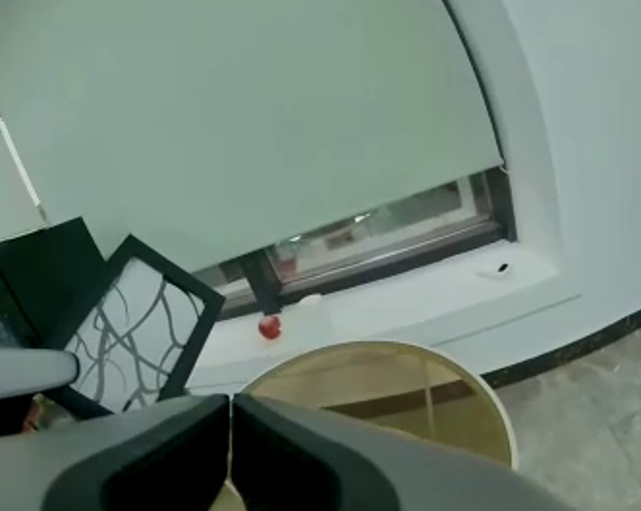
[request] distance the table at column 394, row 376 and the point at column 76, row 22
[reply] about 156.1 centimeters
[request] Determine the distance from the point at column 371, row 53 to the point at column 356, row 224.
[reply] about 65.2 centimeters
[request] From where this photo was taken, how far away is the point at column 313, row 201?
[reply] about 90.4 centimeters
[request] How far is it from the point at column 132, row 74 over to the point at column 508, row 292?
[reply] about 133.0 centimeters
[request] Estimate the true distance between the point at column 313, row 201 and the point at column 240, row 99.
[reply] about 38.4 centimeters
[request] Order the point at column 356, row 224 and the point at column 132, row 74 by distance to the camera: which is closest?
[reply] the point at column 132, row 74
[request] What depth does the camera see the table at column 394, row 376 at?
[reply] about 71.4 centimeters
